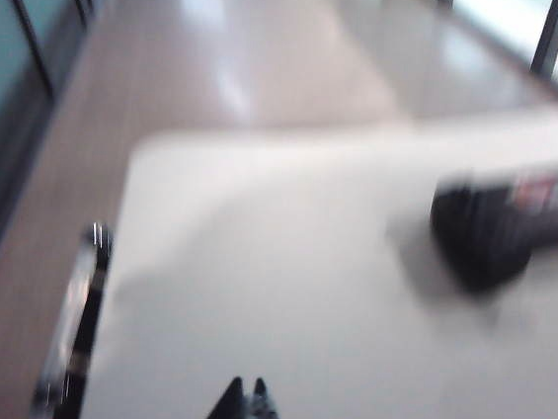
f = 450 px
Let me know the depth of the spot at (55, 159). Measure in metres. 1.82m
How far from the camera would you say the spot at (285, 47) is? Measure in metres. 2.62m
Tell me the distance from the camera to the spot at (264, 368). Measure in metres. 0.33m
